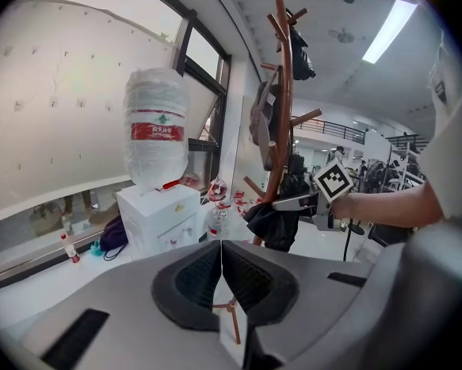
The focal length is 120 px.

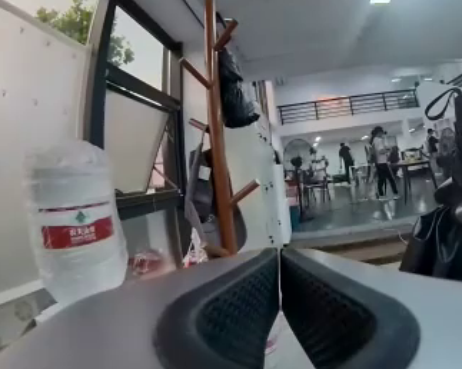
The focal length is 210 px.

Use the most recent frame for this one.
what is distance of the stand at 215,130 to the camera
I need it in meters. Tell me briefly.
0.49 m or so.
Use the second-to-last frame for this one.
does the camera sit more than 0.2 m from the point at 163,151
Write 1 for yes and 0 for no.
1
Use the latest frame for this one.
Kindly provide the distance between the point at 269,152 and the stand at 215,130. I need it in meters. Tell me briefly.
Just about 1.78 m.
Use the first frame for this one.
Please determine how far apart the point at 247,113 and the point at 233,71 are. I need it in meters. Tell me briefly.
It's about 0.72 m.
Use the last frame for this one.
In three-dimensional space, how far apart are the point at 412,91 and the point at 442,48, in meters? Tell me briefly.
It's about 1.45 m.
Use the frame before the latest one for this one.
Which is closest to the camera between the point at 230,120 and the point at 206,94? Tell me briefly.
It's the point at 206,94.
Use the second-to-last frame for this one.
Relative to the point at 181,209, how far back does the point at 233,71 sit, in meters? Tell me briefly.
0.89 m more distance.
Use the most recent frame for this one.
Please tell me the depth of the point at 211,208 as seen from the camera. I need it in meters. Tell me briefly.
I'd estimate 0.53 m.
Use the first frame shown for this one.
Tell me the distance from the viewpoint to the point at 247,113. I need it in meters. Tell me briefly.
Estimated at 1.47 m.
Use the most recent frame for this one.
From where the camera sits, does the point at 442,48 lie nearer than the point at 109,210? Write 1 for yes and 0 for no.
0
